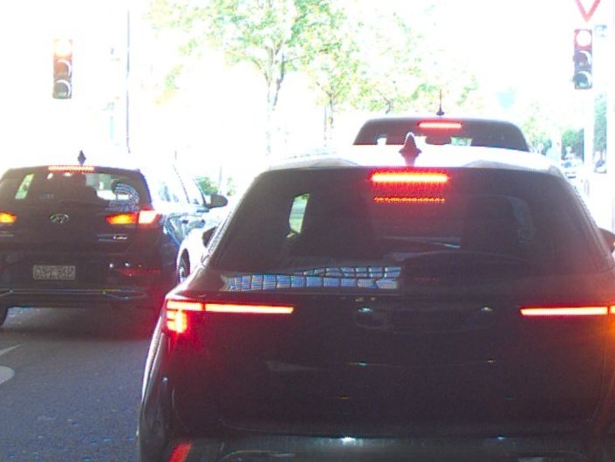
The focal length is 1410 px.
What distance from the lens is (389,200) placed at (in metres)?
4.80

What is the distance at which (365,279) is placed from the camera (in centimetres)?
443

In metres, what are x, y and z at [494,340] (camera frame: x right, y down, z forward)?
(0.57, 0.32, 4.27)

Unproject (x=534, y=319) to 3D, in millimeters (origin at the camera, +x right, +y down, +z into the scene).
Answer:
(672, 252, 4154)

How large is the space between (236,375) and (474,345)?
2.44 feet

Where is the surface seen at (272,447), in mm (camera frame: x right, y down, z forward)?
(-101, 620, 4332)

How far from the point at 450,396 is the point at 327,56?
55642 millimetres

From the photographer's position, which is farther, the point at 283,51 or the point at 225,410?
the point at 283,51

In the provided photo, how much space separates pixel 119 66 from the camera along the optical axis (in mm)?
60667

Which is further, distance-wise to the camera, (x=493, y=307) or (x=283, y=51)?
(x=283, y=51)

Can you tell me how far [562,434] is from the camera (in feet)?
13.8

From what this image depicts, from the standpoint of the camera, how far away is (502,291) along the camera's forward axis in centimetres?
425

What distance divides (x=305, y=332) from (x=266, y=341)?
0.69ft

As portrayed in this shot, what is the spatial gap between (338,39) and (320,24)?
3698 millimetres

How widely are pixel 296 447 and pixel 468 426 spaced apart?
1.77 feet

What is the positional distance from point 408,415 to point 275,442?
1.34 feet

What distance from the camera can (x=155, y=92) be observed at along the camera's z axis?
205 ft

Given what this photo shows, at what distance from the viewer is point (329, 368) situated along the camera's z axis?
432 cm

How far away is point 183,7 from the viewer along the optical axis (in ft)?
187

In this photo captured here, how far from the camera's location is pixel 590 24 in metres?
19.3
